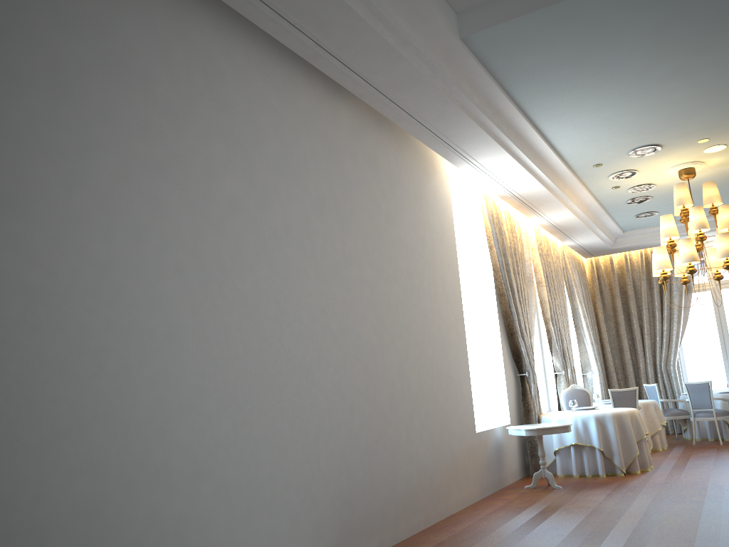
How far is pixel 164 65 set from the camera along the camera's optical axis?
13.4ft

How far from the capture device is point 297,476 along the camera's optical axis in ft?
15.0

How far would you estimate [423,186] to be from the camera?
751 cm

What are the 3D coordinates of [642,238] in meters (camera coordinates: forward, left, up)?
(13.55, -5.96, 0.76)

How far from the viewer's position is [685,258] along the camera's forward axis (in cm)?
877

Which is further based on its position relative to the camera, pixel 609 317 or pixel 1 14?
pixel 609 317

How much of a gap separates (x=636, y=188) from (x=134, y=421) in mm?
9272

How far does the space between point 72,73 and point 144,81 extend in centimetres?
52

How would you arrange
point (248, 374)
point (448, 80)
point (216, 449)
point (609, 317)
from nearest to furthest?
point (216, 449) < point (248, 374) < point (448, 80) < point (609, 317)

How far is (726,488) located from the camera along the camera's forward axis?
703cm

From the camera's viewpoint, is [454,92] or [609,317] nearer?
[454,92]

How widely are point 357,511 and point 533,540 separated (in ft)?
5.08

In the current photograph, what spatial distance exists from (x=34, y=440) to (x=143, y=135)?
1845 mm

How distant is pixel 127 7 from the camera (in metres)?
3.88

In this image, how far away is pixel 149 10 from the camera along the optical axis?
4035 mm

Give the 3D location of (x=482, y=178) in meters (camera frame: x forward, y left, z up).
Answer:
(8.51, -1.59, 1.28)

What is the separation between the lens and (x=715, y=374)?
19.2 meters

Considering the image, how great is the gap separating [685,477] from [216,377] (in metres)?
6.61

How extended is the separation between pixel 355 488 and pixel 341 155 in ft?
9.72

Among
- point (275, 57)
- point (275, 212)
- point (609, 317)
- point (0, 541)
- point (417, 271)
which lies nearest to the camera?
point (0, 541)

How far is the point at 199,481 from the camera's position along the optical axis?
12.3 feet

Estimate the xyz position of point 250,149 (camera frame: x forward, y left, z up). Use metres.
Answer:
(4.72, 0.85, 0.92)

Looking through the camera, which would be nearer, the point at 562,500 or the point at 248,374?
the point at 248,374
